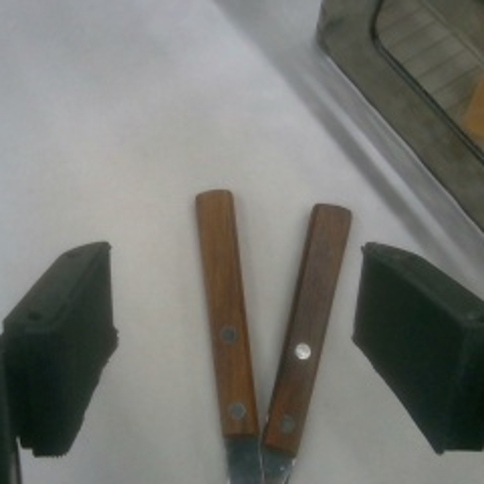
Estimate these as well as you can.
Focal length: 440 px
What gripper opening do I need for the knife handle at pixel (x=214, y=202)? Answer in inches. roughly 0.6 inches
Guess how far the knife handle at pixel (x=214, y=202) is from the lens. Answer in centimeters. roughly 18.6 centimeters
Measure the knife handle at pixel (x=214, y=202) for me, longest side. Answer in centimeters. roughly 9.6 centimeters
